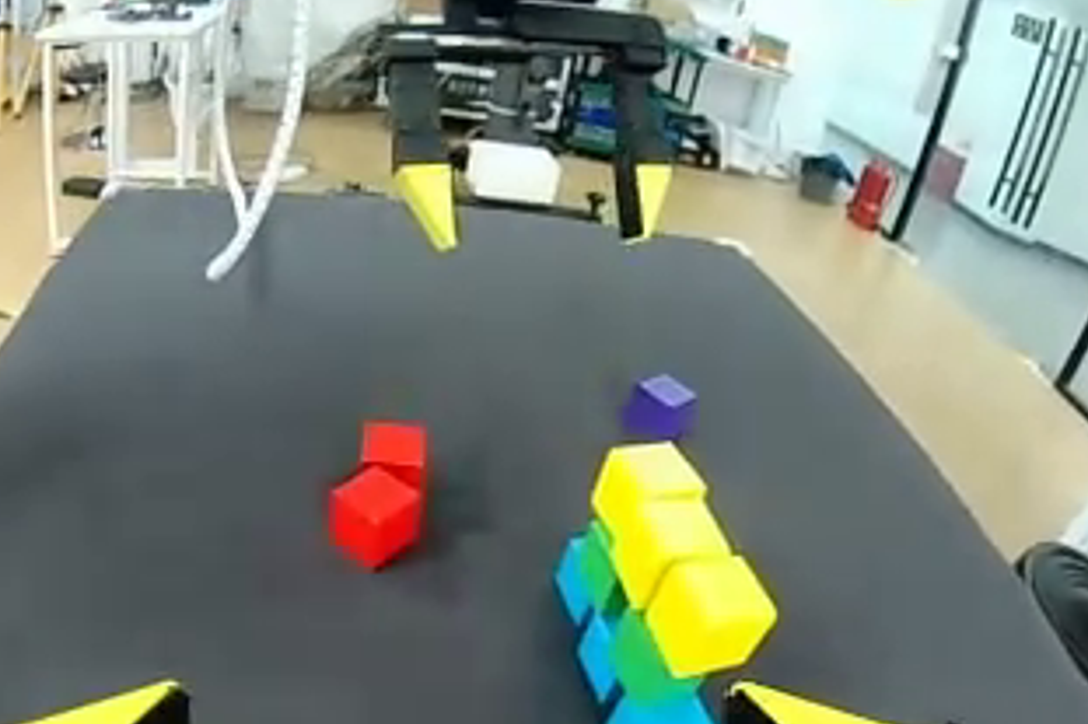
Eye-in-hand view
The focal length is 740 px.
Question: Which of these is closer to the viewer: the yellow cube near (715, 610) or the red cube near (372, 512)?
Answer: the yellow cube

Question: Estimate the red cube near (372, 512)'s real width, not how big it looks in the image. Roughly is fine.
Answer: around 4cm

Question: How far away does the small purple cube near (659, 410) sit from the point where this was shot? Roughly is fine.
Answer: around 45cm

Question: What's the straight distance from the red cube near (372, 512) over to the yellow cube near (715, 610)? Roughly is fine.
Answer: around 16cm

